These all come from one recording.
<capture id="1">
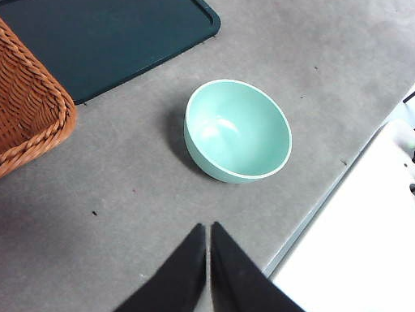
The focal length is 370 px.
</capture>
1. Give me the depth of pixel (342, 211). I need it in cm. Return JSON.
{"result_cm": 45.3}
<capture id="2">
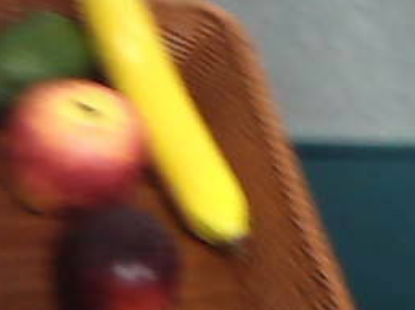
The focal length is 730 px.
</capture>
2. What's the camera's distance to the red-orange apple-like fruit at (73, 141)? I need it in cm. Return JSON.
{"result_cm": 38.9}
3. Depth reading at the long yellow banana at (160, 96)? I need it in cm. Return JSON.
{"result_cm": 44.8}
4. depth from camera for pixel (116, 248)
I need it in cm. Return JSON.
{"result_cm": 35.7}
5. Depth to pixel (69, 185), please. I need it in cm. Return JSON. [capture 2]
{"result_cm": 39.4}
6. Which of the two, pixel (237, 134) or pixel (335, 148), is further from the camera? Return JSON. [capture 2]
{"result": "pixel (335, 148)"}
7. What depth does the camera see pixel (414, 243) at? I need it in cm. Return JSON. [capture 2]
{"result_cm": 50.0}
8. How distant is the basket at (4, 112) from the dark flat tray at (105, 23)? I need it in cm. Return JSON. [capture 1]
{"result_cm": 17.2}
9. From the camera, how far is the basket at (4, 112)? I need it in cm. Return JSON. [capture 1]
{"result_cm": 35.4}
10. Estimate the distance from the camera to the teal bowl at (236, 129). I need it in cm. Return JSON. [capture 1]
{"result_cm": 44.8}
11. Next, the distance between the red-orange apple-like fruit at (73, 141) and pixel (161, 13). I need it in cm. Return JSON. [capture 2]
{"result_cm": 15.0}
